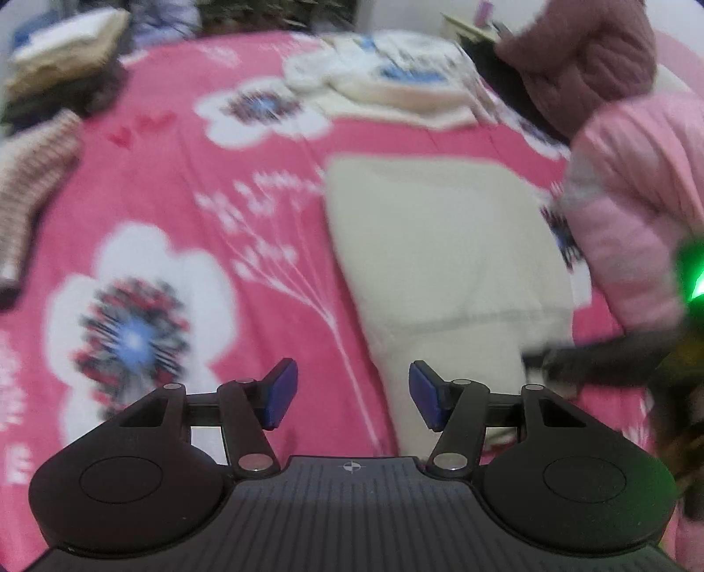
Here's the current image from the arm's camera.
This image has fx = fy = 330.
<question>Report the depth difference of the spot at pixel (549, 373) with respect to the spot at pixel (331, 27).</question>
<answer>about -131.2 centimetres</answer>
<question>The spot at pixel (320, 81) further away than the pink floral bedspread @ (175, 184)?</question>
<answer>yes</answer>
